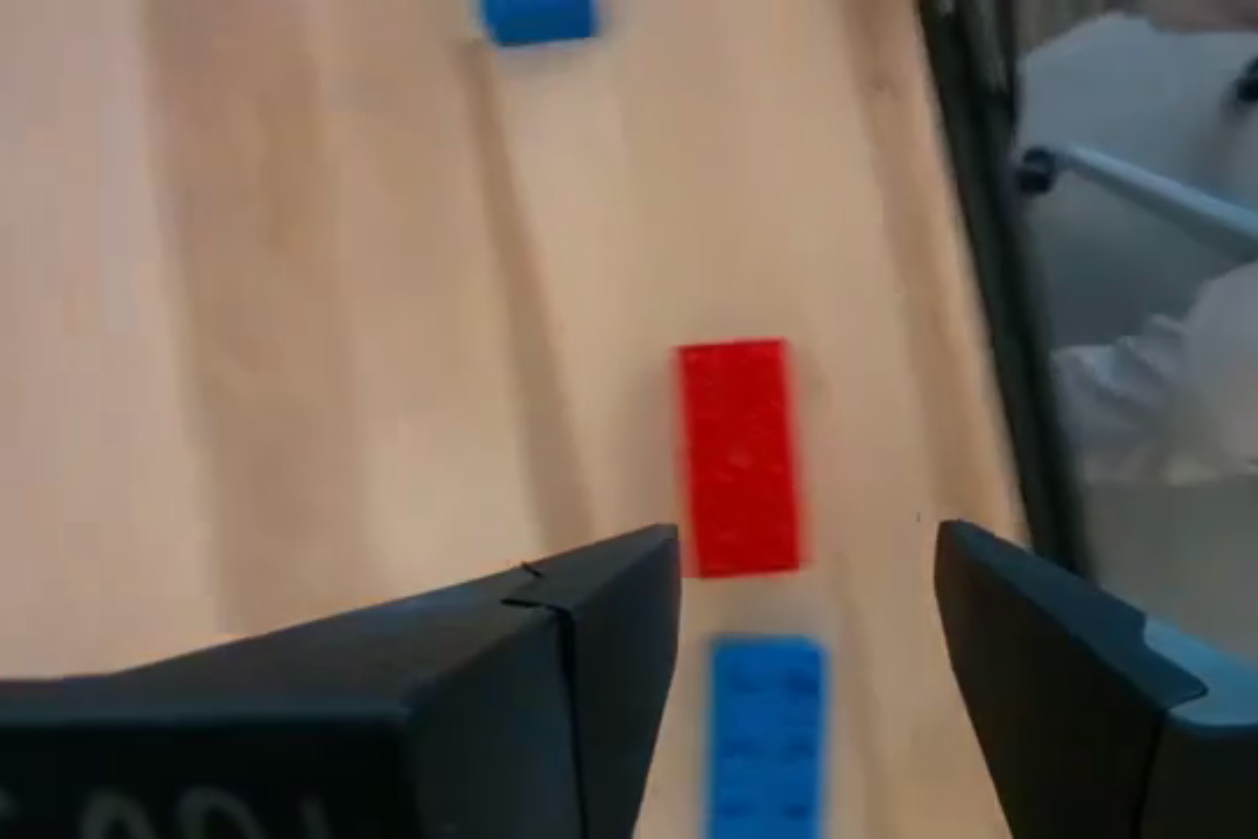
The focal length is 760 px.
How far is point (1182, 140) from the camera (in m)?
0.918
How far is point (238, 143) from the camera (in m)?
0.225
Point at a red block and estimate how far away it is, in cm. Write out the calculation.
Position in the image: (737, 383)
Opposite edges: (729, 342), (749, 574)
Apparent size = √((749 - 729)² + (574 - 342)²) = 233 px
Real size ≈ 6.4 cm
Distance = focal length · real size / apparent size = 760 · 6.4 / 233 = 20.9 cm
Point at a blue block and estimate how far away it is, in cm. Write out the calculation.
Position in the image: (767, 732)
Opposite edges: (711, 737), (823, 737)
Apparent size = 823 - 711 = 112 px
Real size ≈ 3.0 cm
Distance = focal length · real size / apparent size = 760 · 3.0 / 112 = 20.4 cm
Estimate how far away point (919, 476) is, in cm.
23.0
